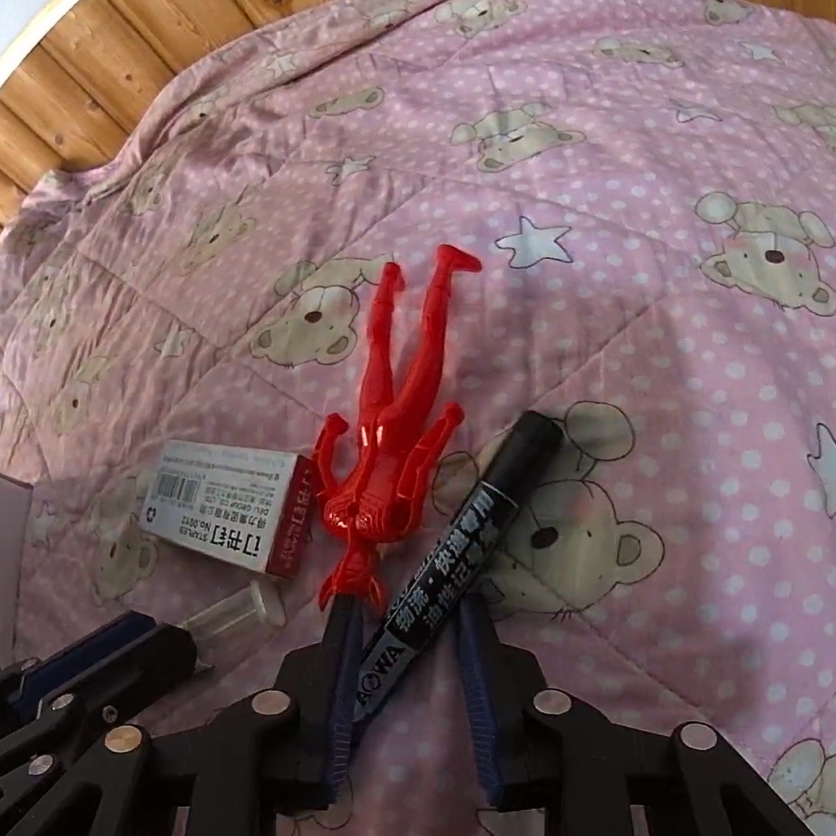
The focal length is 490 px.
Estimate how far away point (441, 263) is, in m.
0.16
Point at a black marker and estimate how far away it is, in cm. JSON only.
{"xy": [466, 529], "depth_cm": 12.1}
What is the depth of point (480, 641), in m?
0.10
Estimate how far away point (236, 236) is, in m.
0.24
